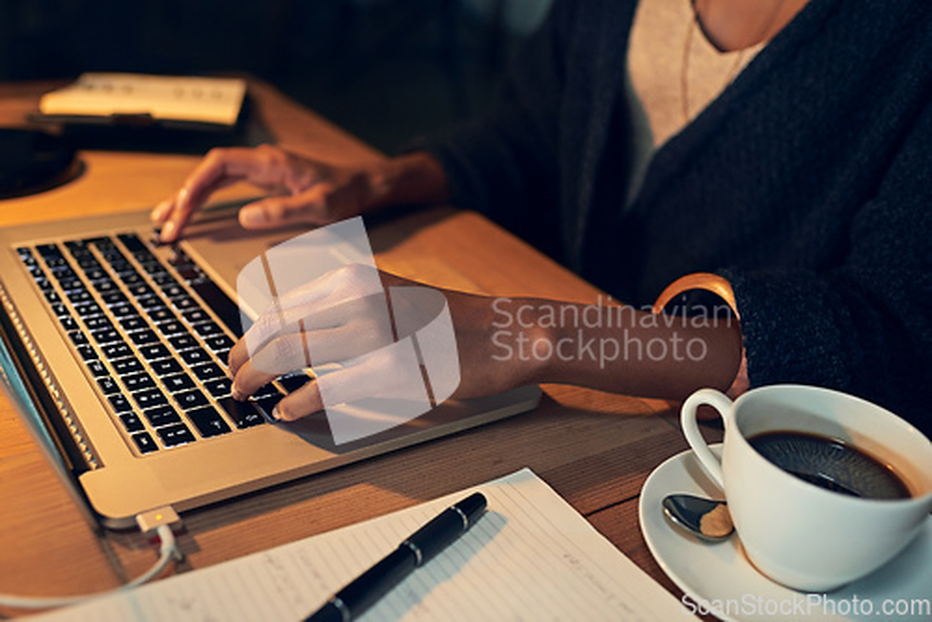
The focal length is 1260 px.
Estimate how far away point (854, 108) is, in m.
0.921
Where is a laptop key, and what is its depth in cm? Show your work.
Position in the image: (220, 306)
Opposite edges: (200, 282), (241, 336)
Size in the image = sqrt((241 - 200)**2 + (336 - 282)**2) = 68 px
True size ~ 4.4 cm
Distance from the camera = focal length * true size / size in the image = 1260 * 4.4 / 68 = 81.5 cm
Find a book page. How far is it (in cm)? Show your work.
Position in the image: (150, 97)
Opposite edges: (43, 95), (243, 97)
Size in the image = sqrt((243 - 43)**2 + (97 - 95)**2) = 200 px
True size ~ 18.0 cm
Distance from the camera = focal length * true size / size in the image = 1260 * 18.0 / 200 = 113.4 cm
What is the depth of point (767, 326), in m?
0.757
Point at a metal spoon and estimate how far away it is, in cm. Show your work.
Position in the image: (699, 516)
Opposite edges: (664, 501), (733, 529)
Size in the image = sqrt((733 - 664)**2 + (529 - 501)**2) = 74 px
True size ~ 4.0 cm
Distance from the camera = focal length * true size / size in the image = 1260 * 4.0 / 74 = 68.1 cm
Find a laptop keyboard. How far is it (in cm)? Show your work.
Position in the image: (151, 338)
Opposite edges: (40, 244), (248, 427)
Size in the image = sqrt((248 - 40)**2 + (427 - 244)**2) = 277 px
True size ~ 17.1 cm
Distance from the camera = focal length * true size / size in the image = 1260 * 17.1 / 277 = 77.8 cm
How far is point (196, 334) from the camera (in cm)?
78.3
